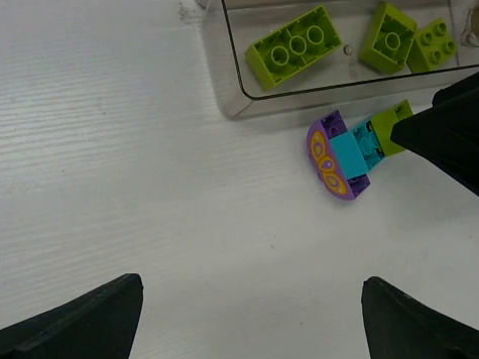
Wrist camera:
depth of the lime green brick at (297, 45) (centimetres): 28.0
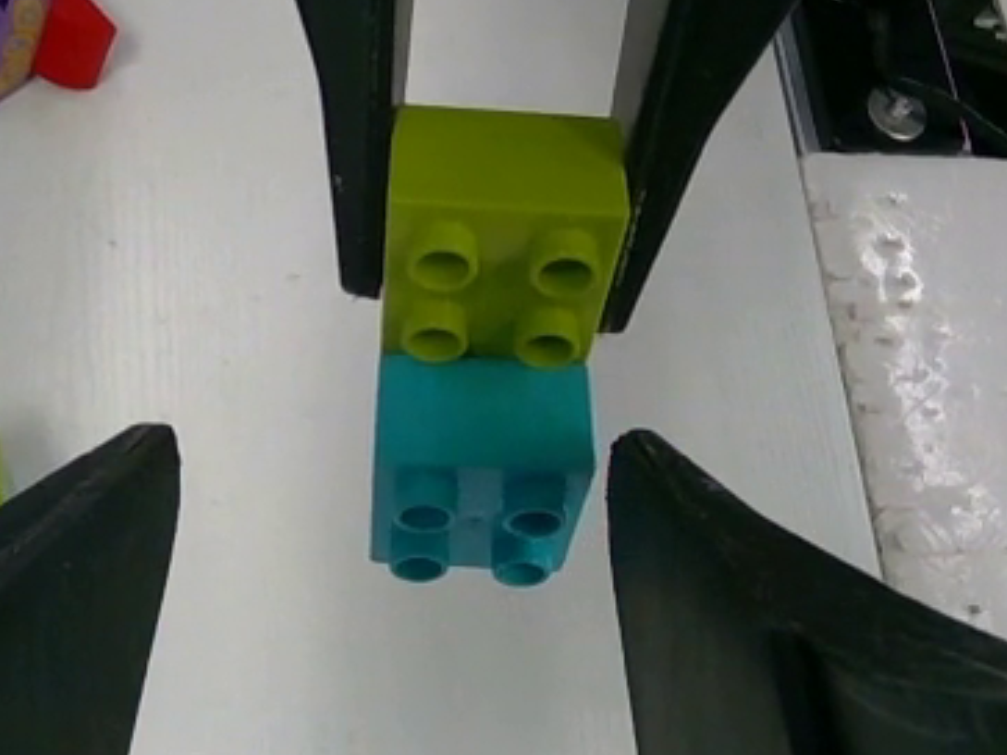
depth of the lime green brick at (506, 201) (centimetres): 13.9
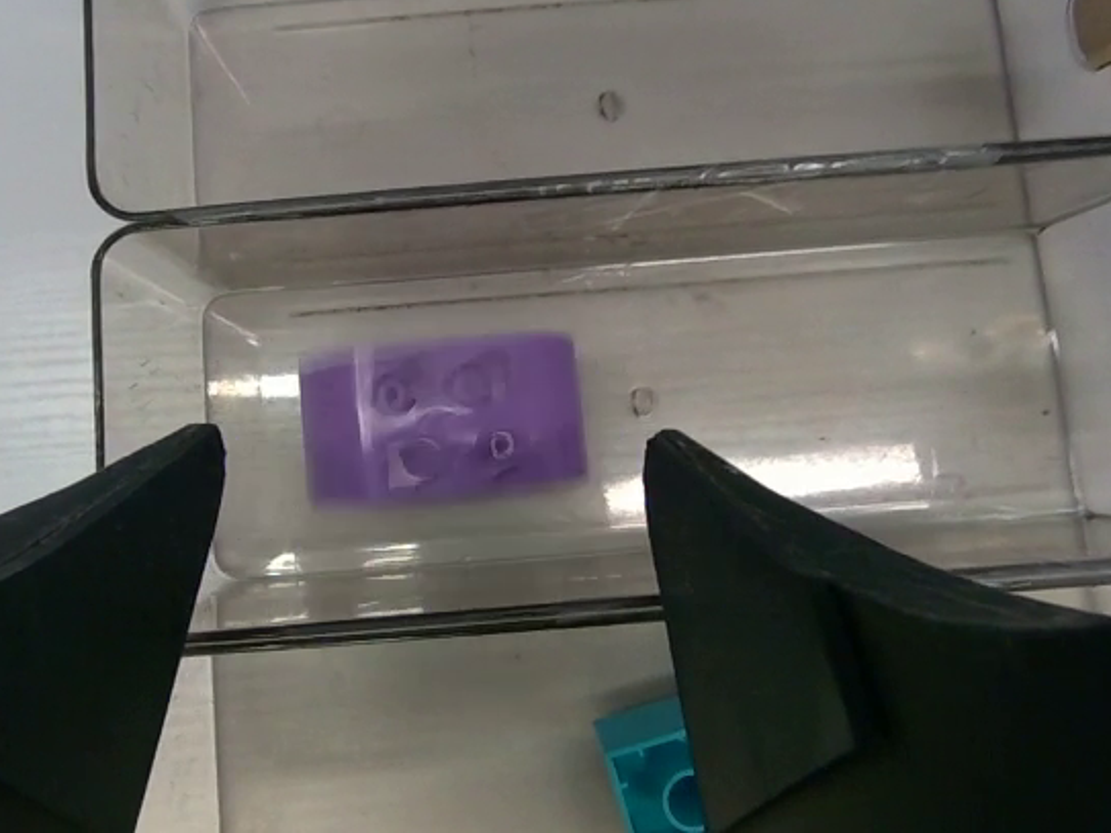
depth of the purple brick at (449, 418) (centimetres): 20.3
